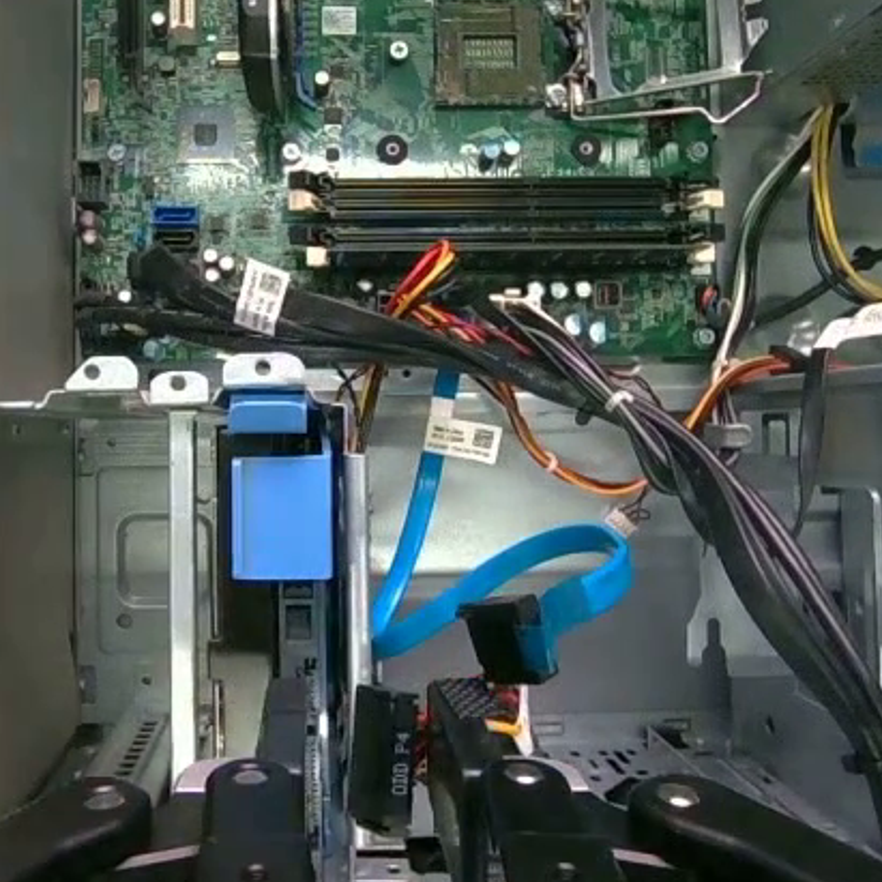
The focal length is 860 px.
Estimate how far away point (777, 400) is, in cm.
28.7
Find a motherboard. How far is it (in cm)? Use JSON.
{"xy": [353, 65], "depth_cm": 32.9}
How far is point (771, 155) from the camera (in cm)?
33.8
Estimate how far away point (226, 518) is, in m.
0.184
